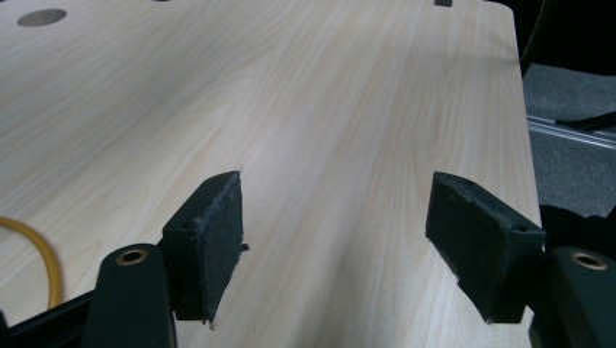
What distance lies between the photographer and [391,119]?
0.817ft

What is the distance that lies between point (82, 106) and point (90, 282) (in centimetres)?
16.0

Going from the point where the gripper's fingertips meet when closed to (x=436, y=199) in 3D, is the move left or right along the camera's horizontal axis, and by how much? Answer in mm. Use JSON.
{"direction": "right", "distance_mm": 30}

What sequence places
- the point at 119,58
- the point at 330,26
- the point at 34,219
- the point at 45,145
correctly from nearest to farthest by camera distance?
1. the point at 34,219
2. the point at 45,145
3. the point at 119,58
4. the point at 330,26

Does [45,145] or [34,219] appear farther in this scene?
[45,145]

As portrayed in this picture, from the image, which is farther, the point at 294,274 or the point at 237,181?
the point at 294,274

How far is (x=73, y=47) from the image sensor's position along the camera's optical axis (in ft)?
1.03

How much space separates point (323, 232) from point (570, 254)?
0.13 m

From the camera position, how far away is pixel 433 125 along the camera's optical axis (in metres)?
0.24

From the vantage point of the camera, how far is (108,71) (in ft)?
0.94

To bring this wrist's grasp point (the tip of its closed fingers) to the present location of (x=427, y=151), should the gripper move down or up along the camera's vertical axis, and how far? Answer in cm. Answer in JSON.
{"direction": "up", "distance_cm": 2.2}

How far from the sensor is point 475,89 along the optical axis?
10.98 inches

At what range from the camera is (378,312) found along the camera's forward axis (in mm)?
152

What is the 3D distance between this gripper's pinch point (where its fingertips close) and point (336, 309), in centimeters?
7.3

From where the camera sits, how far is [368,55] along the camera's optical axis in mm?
313

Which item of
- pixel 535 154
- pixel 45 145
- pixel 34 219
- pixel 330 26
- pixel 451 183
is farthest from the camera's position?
pixel 535 154

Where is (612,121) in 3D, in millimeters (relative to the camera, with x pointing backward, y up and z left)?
(-1197, 201, -1171)

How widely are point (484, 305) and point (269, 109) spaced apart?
0.689ft

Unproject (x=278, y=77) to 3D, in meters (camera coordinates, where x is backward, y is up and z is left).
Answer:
(-0.284, 0.087, 0.026)

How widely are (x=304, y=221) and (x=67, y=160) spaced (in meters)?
0.17

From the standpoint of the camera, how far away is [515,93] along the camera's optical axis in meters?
0.28

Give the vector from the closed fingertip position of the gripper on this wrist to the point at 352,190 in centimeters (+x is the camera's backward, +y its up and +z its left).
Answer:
(-8.9, -0.4, -1.9)

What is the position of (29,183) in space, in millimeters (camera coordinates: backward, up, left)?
(-200, -6, 178)

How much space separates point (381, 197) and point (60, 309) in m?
0.17

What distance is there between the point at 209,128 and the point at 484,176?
0.20 metres

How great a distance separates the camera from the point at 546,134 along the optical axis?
125.9 cm

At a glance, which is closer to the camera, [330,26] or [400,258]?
[400,258]
